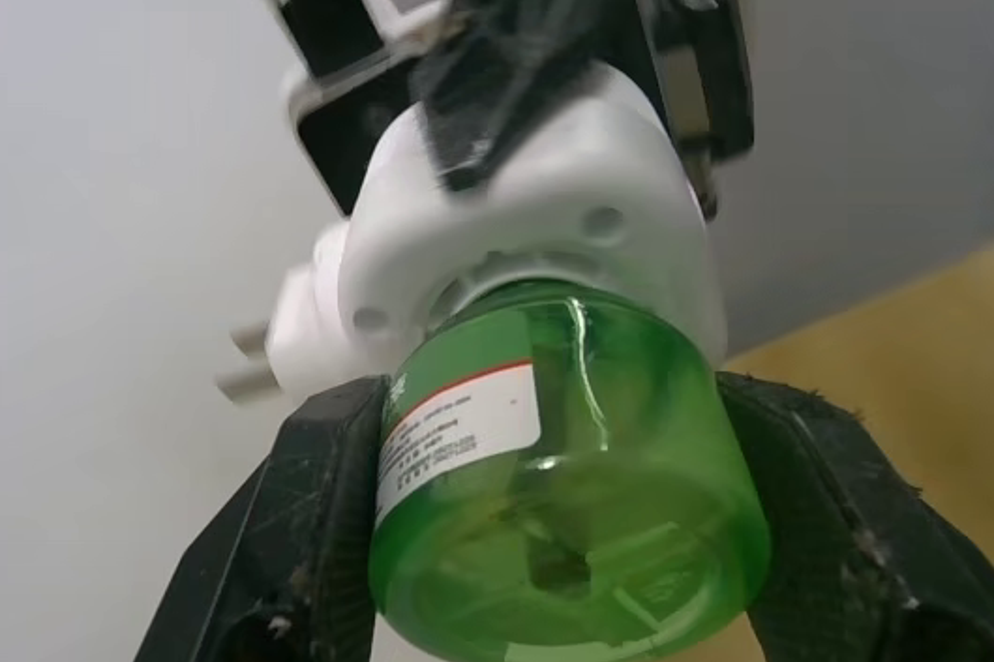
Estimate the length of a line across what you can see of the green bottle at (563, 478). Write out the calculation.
True span ≈ 3.7 cm
Endpoints: (379, 478), (749, 478)
Span in pixels = 749 - 379 = 370 px
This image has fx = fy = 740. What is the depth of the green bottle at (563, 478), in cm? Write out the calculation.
Depth = focal length × true span / span in pixels = 740 × 3.7 / 370 = 7.4 cm
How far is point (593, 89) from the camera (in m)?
0.11
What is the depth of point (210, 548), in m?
0.07
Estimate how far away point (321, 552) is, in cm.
6.4
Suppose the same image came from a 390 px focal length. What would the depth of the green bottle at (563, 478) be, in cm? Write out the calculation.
Depth = focal length × true span / span in pixels = 390 × 3.7 / 370 = 3.9 cm
